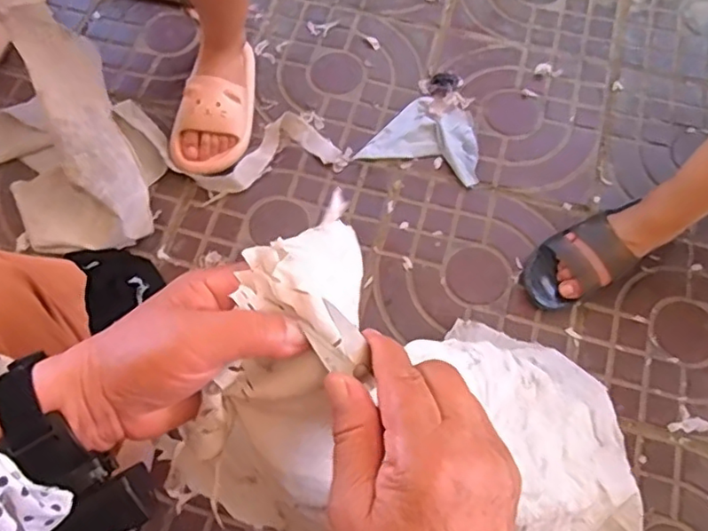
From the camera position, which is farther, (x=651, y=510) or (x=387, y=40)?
(x=387, y=40)

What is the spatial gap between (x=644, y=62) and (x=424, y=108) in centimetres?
42.6

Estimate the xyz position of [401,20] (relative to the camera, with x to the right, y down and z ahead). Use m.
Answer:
(0.089, -0.459, 1.125)

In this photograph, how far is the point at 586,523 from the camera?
24.63 inches

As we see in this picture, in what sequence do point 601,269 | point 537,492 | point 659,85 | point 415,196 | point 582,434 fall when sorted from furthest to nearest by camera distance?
1. point 659,85
2. point 415,196
3. point 601,269
4. point 582,434
5. point 537,492

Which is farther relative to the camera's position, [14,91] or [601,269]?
[14,91]

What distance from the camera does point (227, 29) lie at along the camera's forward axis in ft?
2.87

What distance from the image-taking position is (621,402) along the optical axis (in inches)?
33.08

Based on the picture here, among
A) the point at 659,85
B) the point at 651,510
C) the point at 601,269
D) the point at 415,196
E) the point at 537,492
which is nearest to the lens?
the point at 537,492

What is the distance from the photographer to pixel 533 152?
3.316ft

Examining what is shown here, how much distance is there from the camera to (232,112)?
94.4 cm

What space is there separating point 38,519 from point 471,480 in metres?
0.21

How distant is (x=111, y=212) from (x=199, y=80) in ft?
0.82

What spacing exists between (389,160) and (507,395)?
544mm

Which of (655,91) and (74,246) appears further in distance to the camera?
(655,91)

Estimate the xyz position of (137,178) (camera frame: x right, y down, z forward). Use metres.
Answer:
(-0.314, -0.125, 0.867)

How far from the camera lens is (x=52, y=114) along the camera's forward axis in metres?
0.81

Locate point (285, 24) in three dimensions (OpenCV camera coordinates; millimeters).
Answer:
(-127, -445, 1107)

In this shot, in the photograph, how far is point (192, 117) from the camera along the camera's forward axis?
93.4 centimetres

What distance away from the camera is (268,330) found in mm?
300

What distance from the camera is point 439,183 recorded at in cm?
98.2

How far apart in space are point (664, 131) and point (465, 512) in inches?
37.98

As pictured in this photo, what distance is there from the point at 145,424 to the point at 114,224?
619 mm
